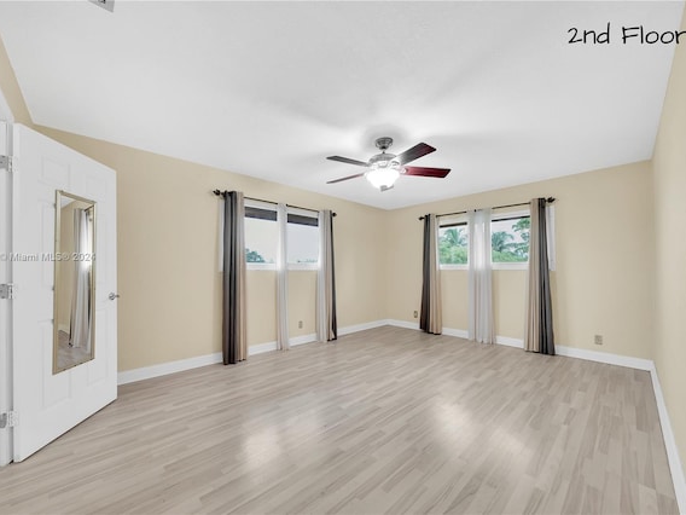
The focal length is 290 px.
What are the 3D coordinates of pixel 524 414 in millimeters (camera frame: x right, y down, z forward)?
(1530, 1329, 2575)

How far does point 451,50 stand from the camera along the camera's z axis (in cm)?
181

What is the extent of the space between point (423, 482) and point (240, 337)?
111 inches

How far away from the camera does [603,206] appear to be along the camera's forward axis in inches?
161

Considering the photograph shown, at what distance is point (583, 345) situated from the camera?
4197mm

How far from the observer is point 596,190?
415 cm

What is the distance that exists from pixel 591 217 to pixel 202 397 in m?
5.30

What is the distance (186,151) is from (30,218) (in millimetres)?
1717

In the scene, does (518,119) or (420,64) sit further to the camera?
(518,119)

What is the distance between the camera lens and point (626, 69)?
81.3 inches

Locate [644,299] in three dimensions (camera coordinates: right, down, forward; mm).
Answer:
(3688, 513, 3819)

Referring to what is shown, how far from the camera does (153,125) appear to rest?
264 cm

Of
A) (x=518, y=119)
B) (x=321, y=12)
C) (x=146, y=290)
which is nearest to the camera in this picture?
(x=321, y=12)

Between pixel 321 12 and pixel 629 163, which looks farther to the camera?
pixel 629 163

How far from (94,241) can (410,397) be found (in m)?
3.22

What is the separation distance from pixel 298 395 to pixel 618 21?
11.4 ft

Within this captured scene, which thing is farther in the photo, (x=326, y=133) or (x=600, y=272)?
(x=600, y=272)

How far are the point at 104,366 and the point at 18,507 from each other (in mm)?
1207

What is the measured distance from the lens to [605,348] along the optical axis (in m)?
4.05

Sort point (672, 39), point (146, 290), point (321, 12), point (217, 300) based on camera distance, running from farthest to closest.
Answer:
point (217, 300) > point (146, 290) > point (672, 39) > point (321, 12)

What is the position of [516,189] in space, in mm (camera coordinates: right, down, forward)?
(2746, -1092, 4841)

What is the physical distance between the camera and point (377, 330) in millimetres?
5944

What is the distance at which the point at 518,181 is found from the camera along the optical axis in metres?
4.65
